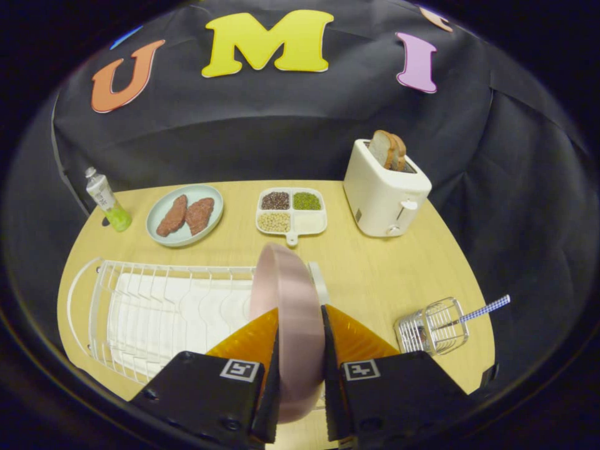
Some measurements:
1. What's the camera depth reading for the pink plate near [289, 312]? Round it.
10 centimeters
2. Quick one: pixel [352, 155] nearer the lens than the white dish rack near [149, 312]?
no
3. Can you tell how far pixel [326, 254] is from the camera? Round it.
41 centimeters
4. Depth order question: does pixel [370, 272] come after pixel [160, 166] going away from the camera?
no
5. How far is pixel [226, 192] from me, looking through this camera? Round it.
56 centimeters
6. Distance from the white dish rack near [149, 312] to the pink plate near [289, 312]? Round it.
36 centimeters
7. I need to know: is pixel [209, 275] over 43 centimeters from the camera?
no
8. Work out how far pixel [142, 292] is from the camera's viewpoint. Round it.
30 centimeters
